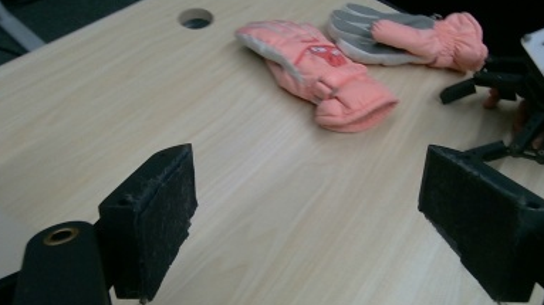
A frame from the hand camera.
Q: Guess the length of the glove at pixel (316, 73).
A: 17.8 cm.
